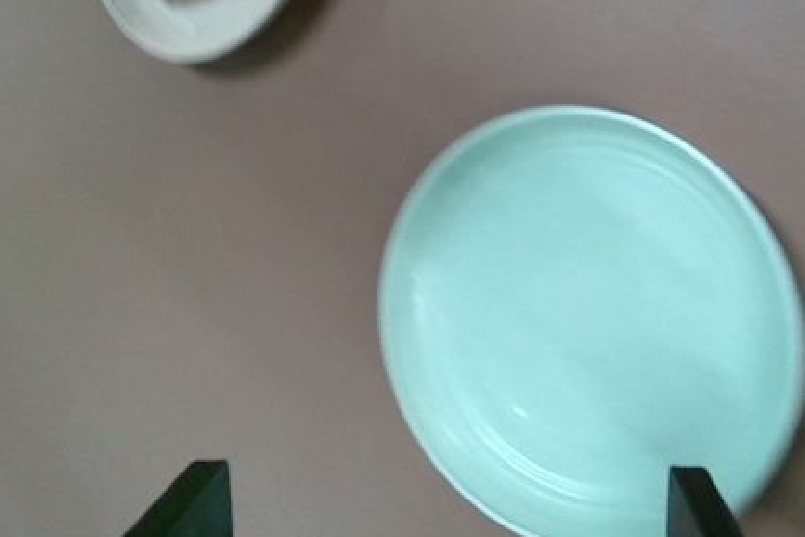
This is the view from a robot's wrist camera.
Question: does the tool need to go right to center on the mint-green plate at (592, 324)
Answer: yes

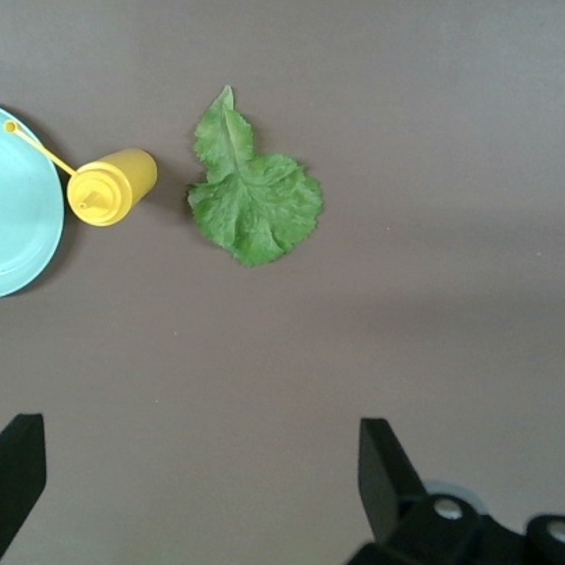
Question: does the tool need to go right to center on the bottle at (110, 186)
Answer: no

